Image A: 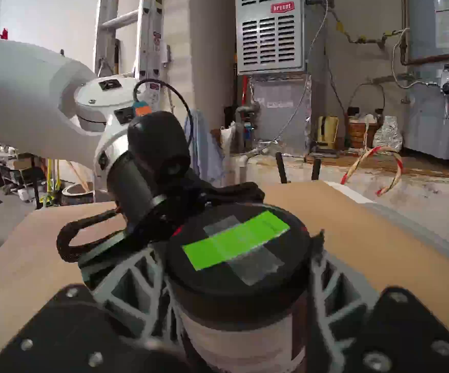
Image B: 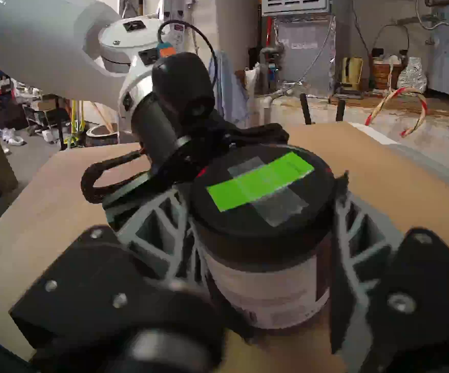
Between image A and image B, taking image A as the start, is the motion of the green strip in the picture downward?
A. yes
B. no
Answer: B
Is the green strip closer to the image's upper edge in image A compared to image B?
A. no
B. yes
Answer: A
